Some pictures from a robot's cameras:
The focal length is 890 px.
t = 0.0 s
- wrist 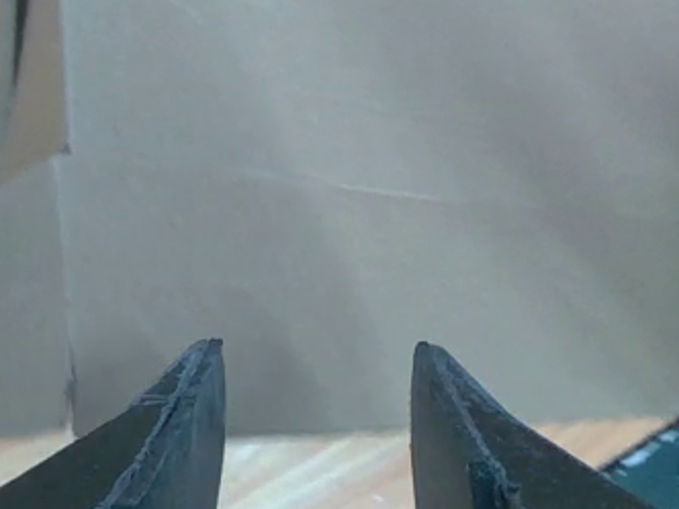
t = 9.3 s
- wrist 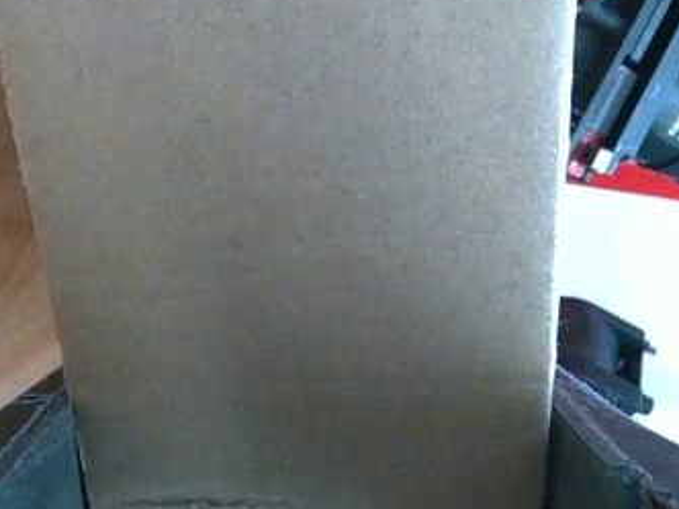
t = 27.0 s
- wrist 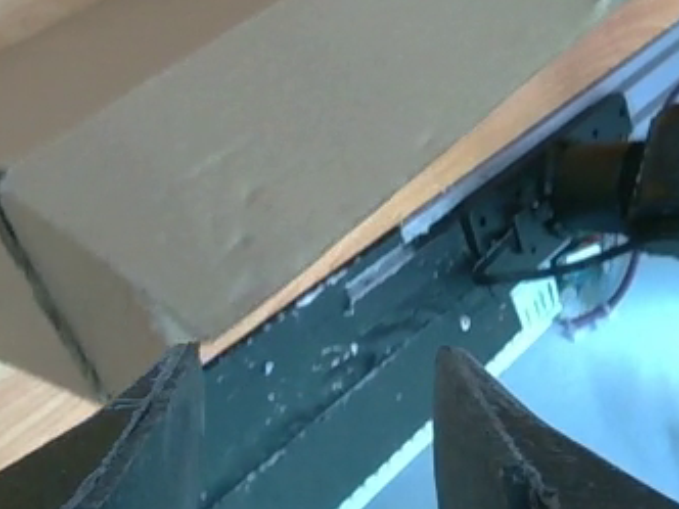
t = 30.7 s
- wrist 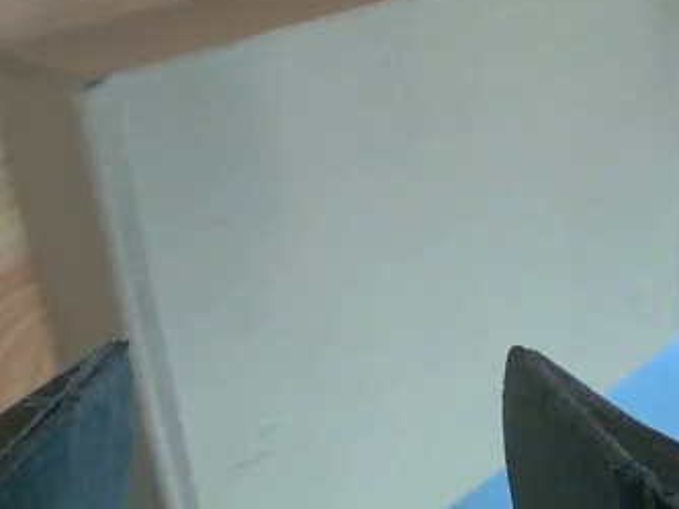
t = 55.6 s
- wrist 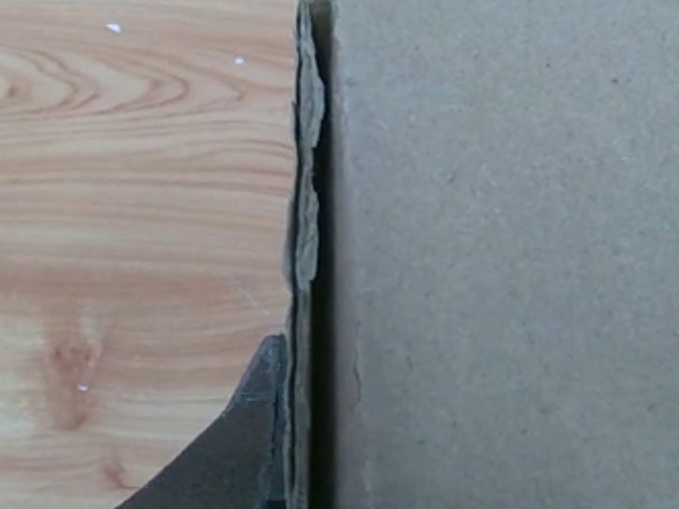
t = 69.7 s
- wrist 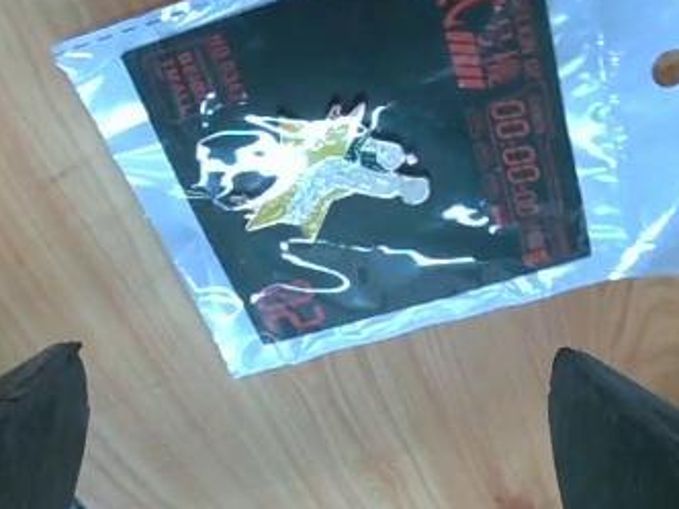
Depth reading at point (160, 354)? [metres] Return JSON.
{"estimate_m": 0.222}

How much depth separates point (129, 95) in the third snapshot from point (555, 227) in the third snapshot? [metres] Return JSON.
{"estimate_m": 0.408}

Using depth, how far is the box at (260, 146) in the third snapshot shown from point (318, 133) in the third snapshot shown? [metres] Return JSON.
{"estimate_m": 0.013}

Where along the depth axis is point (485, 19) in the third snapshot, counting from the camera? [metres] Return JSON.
{"estimate_m": 0.222}

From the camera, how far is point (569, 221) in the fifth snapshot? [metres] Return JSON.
{"estimate_m": 0.074}

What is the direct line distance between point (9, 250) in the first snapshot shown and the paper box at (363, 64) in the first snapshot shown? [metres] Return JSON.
{"estimate_m": 0.103}

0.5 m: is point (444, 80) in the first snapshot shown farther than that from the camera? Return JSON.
{"estimate": false}

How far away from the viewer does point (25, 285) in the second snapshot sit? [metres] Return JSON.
{"estimate_m": 0.239}

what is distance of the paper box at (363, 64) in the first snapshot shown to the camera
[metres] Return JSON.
{"estimate_m": 0.230}

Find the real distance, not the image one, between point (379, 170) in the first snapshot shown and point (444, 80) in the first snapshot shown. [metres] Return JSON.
{"estimate_m": 0.040}

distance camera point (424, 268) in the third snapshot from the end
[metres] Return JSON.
{"estimate_m": 0.275}

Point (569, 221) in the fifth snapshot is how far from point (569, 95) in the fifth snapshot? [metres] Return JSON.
{"estimate_m": 0.014}

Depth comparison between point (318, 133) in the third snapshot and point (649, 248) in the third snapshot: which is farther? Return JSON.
{"estimate": "point (649, 248) in the third snapshot"}

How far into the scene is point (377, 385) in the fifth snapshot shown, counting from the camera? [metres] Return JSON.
{"estimate_m": 0.067}

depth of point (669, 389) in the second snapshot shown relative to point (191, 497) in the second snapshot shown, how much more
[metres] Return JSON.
{"estimate_m": 0.428}

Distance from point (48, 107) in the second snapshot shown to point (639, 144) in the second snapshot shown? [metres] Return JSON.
{"estimate_m": 0.322}

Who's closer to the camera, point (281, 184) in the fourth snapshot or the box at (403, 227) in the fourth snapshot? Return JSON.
{"estimate": "point (281, 184) in the fourth snapshot"}

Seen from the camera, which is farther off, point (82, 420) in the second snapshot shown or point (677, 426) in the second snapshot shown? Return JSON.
{"estimate": "point (677, 426) in the second snapshot shown"}

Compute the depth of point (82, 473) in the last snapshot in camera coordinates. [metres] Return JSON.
{"estimate_m": 0.246}

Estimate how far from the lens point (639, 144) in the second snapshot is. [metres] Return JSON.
{"estimate_m": 0.359}

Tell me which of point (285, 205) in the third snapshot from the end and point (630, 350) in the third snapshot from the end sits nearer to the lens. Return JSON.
{"estimate": "point (285, 205) in the third snapshot from the end"}

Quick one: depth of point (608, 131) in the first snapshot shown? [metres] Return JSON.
{"estimate_m": 0.267}

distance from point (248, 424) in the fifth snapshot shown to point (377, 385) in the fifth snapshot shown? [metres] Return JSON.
{"estimate_m": 0.042}

